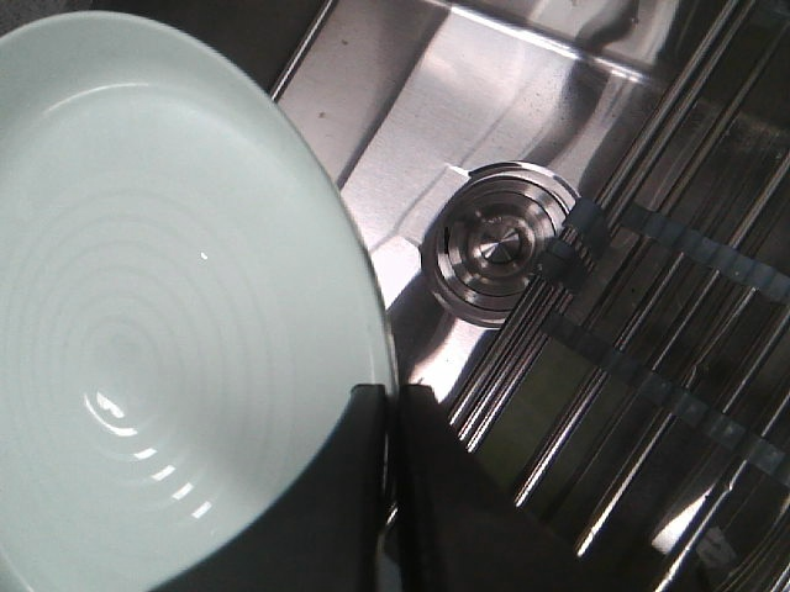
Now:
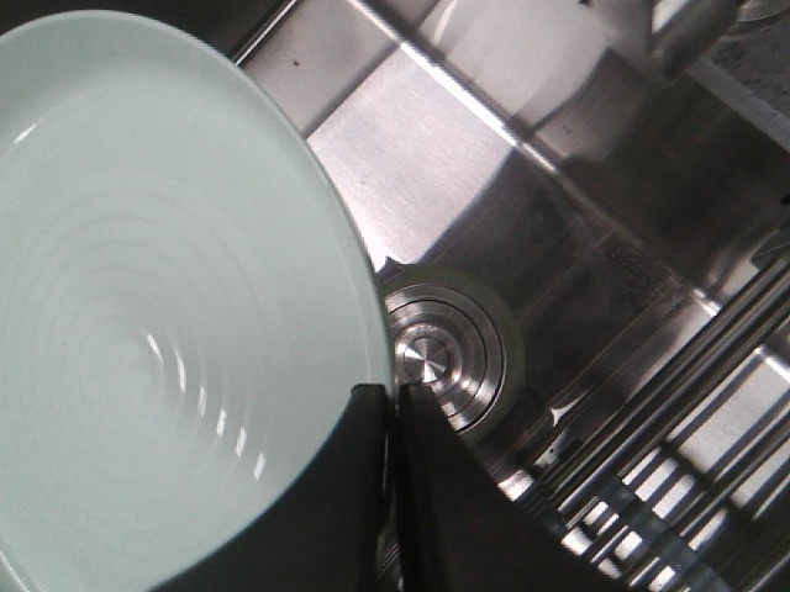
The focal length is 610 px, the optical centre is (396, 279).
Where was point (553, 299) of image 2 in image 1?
[603, 158]
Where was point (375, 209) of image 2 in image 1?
[432, 135]
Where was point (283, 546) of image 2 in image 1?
on the gripper
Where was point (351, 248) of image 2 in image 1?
moved
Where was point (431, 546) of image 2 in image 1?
on the gripper
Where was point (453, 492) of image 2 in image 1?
on the gripper
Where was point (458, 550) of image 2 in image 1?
on the gripper
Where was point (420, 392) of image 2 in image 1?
on the gripper
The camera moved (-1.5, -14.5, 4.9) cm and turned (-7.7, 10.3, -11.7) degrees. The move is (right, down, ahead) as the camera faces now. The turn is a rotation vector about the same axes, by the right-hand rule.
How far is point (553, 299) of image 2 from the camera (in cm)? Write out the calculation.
Same point in image 1: (603, 158)
Lens distortion: small
Without the rotation = (603, 158) rotated by (7.7, -10.3, 11.7) degrees = (519, 112)
Disparity in y = 112 − 299 = -187 px
Pixels from centre = 112 − 279 = -167 px
Depth = (focal length × move down − pixels from centre × move ahead) ÷ disparity = (610 × (-14.5) − (-167) × 4.9) ÷ (-187) = (-8845 − (-818.3)) ÷ (-187) = -8026.7 ÷ (-187) = 42.9 cm
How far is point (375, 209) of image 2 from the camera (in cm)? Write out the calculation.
Same point in image 1: (432, 135)
Lens distortion: small
Without the rotation = (432, 135) rotated by (7.7, -10.3, 11.7) degrees = (360, 45)
Disparity in y = 45 − 209 = -164 px
Pixels from centre = 45 − 279 = -234 px
Depth = (focal length × move down − pixels from centre × move ahead) ÷ disparity = (610 × (-14.5) − (-234) × 4.9) ÷ (-164) = (-8845 − (-1146.6)) ÷ (-164) = -7698.4 ÷ (-164) = 46.9 cm
